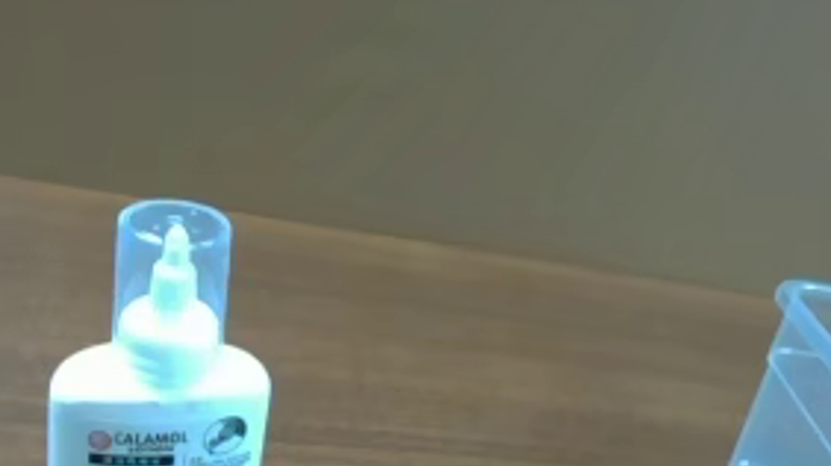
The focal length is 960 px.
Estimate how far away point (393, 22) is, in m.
0.560
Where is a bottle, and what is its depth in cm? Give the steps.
Pixel: (157, 393)
Edges: (48, 418), (266, 418)
Size in pixels = 266 - 48 = 218 px
Actual size: about 6.0 cm
Depth = focal length * actual size / size in pixels = 960 * 6.0 / 218 = 26.4 cm
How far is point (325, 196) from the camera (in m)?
0.612
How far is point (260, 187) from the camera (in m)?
0.605
